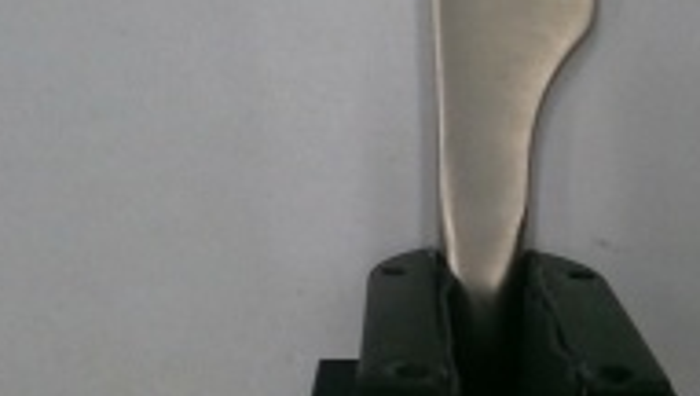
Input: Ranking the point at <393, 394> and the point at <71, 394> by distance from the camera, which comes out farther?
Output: the point at <71, 394>
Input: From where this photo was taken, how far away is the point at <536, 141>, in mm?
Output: 92 mm
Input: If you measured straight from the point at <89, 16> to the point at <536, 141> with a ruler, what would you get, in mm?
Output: 59 mm
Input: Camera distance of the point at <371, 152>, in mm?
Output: 106 mm
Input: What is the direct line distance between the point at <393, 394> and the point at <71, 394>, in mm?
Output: 57 mm
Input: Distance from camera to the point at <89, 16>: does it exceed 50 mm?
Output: yes
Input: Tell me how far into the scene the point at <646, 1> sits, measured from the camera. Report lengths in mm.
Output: 103 mm
